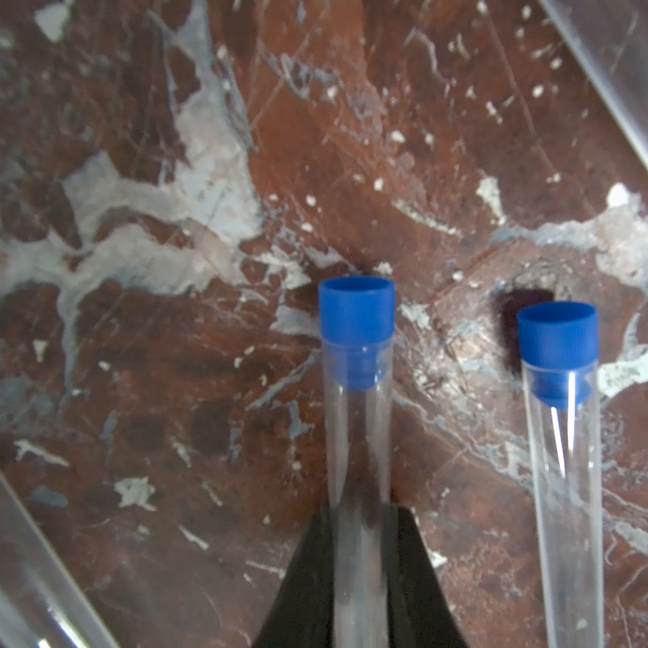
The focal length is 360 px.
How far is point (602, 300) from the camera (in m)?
0.088
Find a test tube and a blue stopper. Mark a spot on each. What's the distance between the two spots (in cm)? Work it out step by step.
Test tube: pixel (348, 392), depth ≈ 8.5 cm
Blue stopper: pixel (556, 325), depth ≈ 7.4 cm
Gap in the image plane ≈ 4.5 cm
Depth gap = 8.5 - 7.4 = 1.1 cm
Total distance = √(gap in the image plane² + depth gap²) = √(4.5² + 1.1²) = 4.6 cm
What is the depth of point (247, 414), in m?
0.088
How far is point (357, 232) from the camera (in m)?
0.080
